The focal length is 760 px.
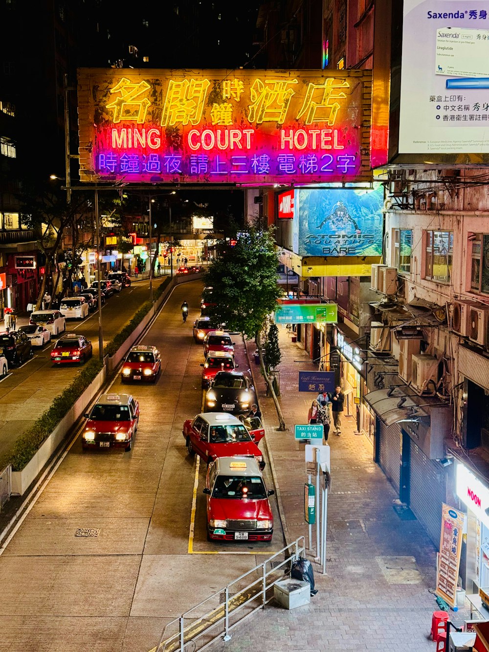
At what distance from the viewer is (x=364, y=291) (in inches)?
991

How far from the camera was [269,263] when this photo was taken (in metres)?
29.2

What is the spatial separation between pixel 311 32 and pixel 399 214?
1976cm

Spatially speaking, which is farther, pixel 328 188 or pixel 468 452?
pixel 328 188

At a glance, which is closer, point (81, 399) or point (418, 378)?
point (418, 378)

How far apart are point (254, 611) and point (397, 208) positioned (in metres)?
11.3

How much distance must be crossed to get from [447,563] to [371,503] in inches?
254

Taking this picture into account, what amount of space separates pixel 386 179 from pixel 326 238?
3.68m

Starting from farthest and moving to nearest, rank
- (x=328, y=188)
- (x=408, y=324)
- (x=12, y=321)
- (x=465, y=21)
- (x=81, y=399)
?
(x=12, y=321)
(x=81, y=399)
(x=328, y=188)
(x=408, y=324)
(x=465, y=21)

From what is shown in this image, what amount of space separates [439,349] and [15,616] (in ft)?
32.6

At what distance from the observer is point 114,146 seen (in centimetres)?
1892

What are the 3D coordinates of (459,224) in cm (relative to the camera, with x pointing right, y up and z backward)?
(429, 202, -1512)

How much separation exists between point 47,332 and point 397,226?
2889cm

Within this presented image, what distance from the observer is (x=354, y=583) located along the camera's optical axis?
15.0 m

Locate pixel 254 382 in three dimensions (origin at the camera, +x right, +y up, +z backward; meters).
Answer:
(0.45, -2.65, -35.41)

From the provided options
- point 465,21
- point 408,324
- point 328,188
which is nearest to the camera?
point 465,21

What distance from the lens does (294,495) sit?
20281mm

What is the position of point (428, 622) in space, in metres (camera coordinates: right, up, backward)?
(3.25, -5.25, -13.41)

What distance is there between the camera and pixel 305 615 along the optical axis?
542 inches

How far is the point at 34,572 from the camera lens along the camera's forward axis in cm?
1555

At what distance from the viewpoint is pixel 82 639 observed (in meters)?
12.9

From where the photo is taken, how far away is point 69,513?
18953mm
